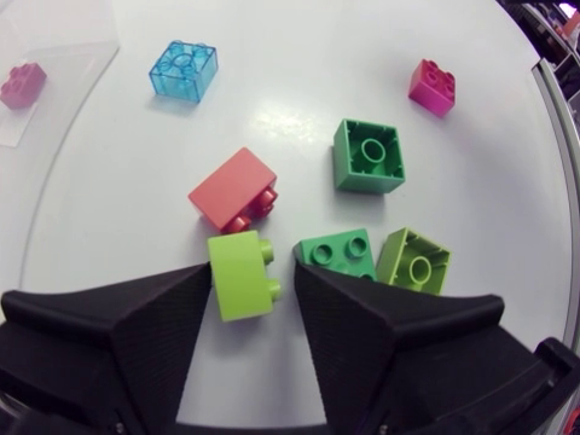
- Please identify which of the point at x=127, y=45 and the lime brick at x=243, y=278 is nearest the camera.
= lime brick at x=243, y=278
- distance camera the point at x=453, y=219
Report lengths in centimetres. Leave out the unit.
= 15.4
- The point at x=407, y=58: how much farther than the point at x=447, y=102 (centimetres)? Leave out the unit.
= 2.9
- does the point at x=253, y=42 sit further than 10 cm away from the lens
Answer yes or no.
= yes
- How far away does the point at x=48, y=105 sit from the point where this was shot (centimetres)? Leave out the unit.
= 12.7
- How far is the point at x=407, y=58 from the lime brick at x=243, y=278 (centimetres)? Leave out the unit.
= 21.5
